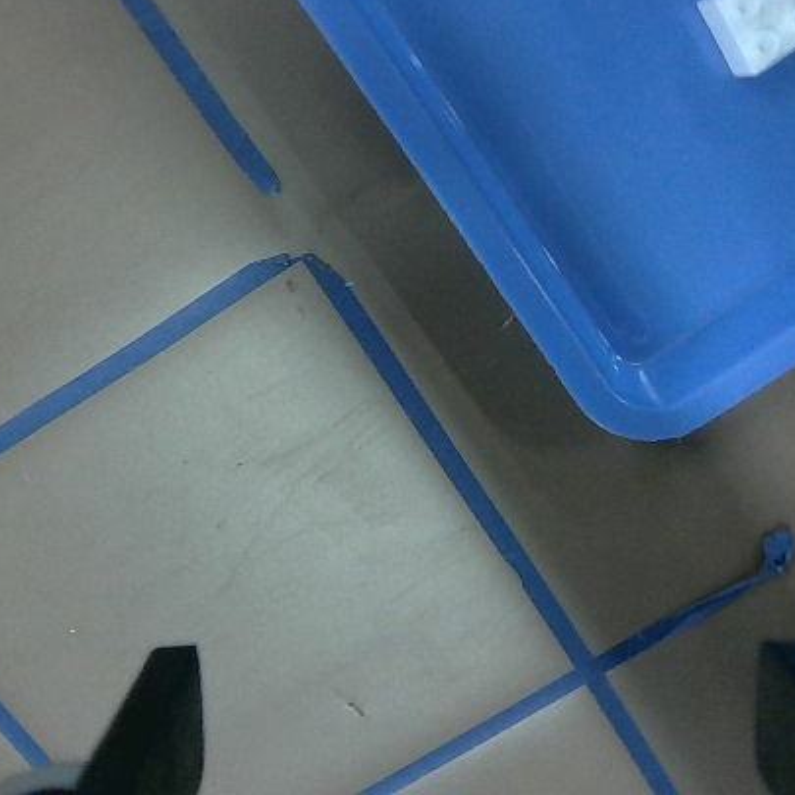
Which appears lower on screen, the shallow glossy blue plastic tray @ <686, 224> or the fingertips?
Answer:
the fingertips
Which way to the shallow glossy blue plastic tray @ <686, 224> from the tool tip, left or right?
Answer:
right
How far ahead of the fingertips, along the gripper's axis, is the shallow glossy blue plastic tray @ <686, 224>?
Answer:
230mm
